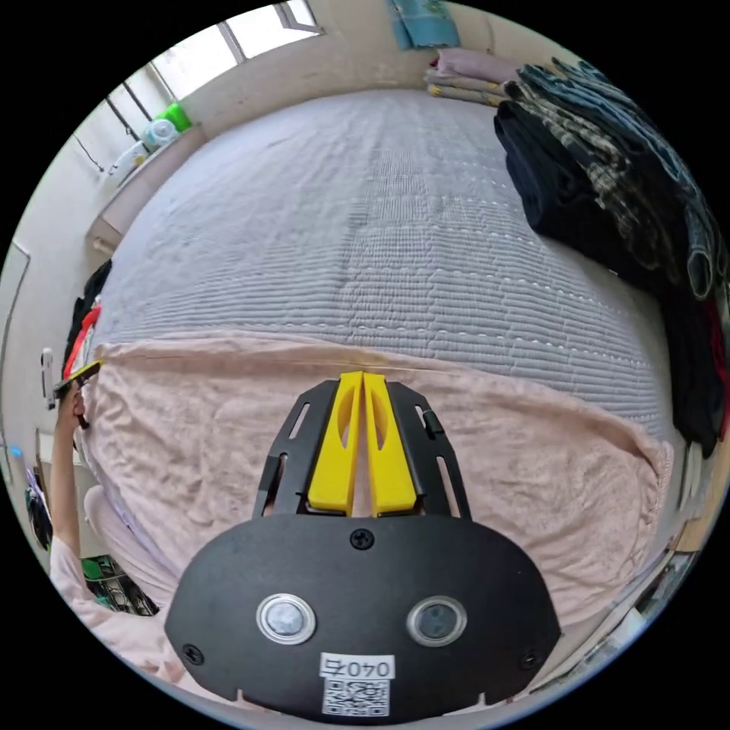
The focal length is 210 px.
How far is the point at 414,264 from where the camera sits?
0.204 meters

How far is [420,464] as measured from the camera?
69 millimetres

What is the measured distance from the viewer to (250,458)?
16.0cm

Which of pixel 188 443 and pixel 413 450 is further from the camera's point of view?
pixel 188 443

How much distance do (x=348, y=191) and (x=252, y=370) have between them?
29.3 cm

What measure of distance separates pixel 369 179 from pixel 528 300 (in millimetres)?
294

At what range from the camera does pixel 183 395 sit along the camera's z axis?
18.5cm

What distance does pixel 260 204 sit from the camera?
278mm

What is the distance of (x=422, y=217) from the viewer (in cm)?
22.0

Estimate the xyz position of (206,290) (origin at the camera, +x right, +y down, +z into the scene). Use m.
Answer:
(-0.223, -0.113, 0.236)

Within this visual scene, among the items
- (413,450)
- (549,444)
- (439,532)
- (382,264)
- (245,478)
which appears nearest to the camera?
(439,532)

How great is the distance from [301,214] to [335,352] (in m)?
0.242

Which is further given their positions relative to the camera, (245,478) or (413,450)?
(245,478)

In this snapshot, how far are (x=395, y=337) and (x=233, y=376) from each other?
0.514 ft

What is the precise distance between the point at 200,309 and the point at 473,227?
0.367m

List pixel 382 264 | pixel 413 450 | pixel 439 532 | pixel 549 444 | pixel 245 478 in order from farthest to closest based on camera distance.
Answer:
1. pixel 382 264
2. pixel 245 478
3. pixel 549 444
4. pixel 413 450
5. pixel 439 532

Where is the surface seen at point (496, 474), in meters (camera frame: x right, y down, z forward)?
(0.089, 0.070, 0.119)

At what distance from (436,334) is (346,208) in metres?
0.220

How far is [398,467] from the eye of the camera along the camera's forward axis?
0.225 feet

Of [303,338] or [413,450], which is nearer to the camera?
[413,450]

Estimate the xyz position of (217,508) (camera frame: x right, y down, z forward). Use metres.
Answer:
(-0.148, 0.135, 0.155)

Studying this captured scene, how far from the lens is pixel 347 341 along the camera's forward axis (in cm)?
18.7

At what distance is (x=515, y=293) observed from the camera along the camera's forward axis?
0.588 ft
